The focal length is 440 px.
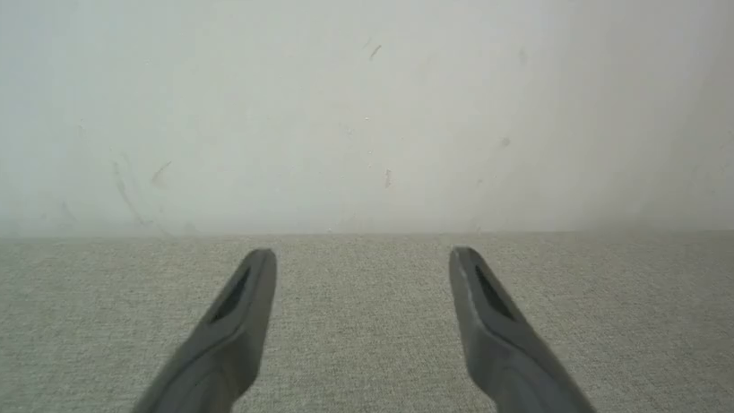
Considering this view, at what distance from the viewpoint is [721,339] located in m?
0.258

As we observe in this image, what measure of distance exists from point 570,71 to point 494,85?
8.2cm

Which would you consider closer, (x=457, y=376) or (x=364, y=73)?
(x=457, y=376)

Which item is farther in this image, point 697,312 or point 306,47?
point 306,47

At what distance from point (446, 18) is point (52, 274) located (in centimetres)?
36.4

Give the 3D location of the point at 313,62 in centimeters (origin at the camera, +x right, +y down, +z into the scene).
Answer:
(-4.9, -13.2, 40.4)

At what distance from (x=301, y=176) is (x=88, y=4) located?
0.234 meters

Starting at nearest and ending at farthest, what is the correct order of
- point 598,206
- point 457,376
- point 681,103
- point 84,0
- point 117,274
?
point 457,376, point 117,274, point 84,0, point 681,103, point 598,206

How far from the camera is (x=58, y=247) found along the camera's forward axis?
0.315 meters

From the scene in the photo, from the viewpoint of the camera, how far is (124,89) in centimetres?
39.6

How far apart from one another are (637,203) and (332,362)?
491mm

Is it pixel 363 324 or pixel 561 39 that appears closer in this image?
pixel 363 324

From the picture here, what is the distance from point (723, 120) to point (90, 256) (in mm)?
655

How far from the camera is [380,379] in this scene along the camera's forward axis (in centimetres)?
21.7

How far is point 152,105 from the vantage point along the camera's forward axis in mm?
407

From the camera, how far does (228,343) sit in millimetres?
78

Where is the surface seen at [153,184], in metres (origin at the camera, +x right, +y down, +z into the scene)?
(-0.214, -0.022, 0.450)

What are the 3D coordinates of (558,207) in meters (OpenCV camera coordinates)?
(0.232, 0.001, 0.532)

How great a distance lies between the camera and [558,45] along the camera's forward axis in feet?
1.397

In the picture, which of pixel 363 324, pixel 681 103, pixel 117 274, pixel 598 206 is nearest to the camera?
pixel 363 324

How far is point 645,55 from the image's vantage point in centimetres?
44.5

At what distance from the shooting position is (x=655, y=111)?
48.3 centimetres

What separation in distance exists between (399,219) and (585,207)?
234 mm
